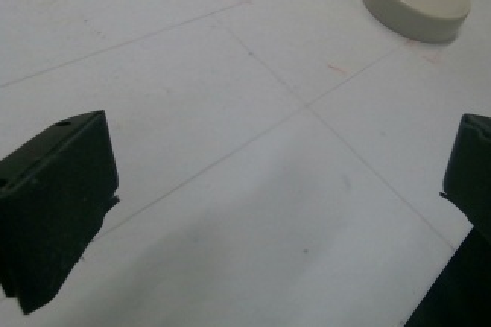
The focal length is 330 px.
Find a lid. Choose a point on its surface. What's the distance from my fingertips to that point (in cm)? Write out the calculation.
Where the fingertips would meet: pixel (274, 139), depth ≈ 10.8 cm
Lid: pixel (417, 3), depth ≈ 24.3 cm
Forward = object depth − fingertip depth = 24.3 − 10.8 = 13.5 cm
Right of the fingertips ≈ 11.2 cm
Down from the fingertips ≈ -10.6 cm
Straight-line distance = √(forward² + right² + down²) = √(13.5² + 11.2² + (-10.6)²) = 20.5 cm
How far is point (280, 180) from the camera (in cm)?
16.3
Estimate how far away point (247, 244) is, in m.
0.14
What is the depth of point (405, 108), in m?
0.21
